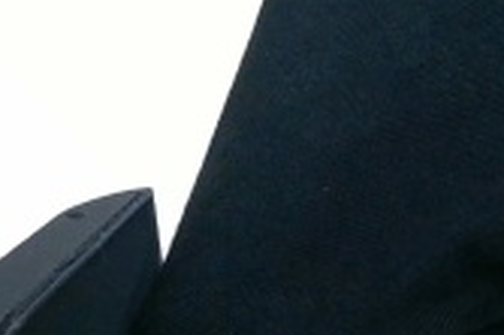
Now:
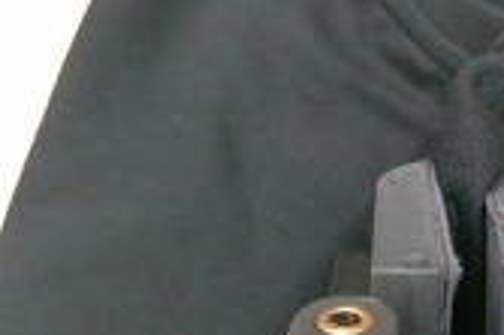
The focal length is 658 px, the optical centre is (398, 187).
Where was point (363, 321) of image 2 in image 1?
moved
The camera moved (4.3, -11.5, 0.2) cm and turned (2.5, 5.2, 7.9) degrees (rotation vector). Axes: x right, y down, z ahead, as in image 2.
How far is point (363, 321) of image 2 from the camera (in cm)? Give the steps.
In image 1: it moved, so can't triangulate
Depth: about 7.2 cm
